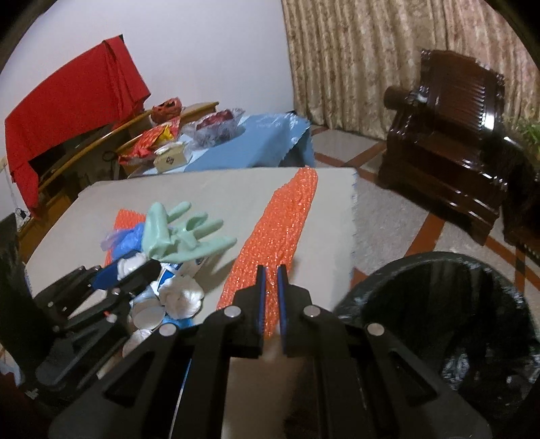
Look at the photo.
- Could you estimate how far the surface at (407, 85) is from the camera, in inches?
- 46.4 inches.
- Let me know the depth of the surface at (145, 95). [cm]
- 102.1 centimeters.
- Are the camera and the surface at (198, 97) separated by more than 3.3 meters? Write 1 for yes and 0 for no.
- 0
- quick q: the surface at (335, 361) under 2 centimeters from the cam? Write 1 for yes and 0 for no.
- 0
